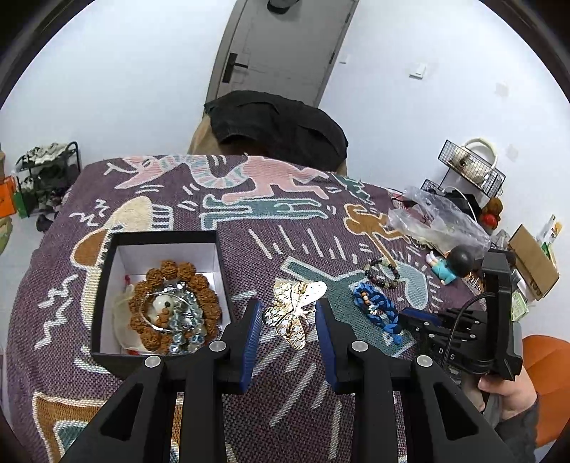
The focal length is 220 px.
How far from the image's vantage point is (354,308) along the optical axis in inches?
9.89

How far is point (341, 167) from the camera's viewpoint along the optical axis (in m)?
0.68

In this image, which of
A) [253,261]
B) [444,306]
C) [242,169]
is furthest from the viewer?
[242,169]

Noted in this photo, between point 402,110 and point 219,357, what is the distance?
4.241 feet

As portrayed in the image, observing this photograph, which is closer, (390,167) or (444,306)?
(444,306)

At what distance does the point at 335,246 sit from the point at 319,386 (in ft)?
0.70

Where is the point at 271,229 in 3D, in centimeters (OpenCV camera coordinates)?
(-2.2, -2.7, 31.9)

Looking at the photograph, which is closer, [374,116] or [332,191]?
[332,191]

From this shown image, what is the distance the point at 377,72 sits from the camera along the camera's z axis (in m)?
0.95

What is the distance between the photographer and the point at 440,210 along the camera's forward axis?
0.46 metres

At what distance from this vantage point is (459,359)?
0.455ft

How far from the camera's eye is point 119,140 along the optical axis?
110.5 cm

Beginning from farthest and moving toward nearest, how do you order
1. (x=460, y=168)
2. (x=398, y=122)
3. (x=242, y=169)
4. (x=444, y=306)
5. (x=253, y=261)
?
1. (x=398, y=122)
2. (x=460, y=168)
3. (x=242, y=169)
4. (x=444, y=306)
5. (x=253, y=261)

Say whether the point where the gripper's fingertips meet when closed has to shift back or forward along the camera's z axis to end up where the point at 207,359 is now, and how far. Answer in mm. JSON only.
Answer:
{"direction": "back", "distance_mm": 61}

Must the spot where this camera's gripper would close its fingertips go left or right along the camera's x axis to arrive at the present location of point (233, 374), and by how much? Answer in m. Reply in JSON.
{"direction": "left", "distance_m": 0.019}

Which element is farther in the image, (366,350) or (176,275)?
(176,275)

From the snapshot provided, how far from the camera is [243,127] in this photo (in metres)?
0.53

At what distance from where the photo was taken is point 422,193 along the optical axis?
48.7 cm

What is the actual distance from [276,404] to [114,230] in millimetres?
277

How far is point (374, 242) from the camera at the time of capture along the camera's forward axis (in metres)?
0.38

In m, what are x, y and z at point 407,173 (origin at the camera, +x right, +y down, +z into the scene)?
(0.604, -0.373, 0.938)

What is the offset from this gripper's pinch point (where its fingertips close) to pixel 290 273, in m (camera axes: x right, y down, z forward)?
(0.005, -0.003, 0.135)

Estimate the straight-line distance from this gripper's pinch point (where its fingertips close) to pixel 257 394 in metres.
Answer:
0.09

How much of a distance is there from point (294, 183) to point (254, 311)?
0.40 m

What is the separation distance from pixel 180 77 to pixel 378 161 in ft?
4.61

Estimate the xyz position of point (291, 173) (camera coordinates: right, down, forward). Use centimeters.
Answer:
(1.0, -16.5, 47.2)

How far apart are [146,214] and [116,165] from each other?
0.18m
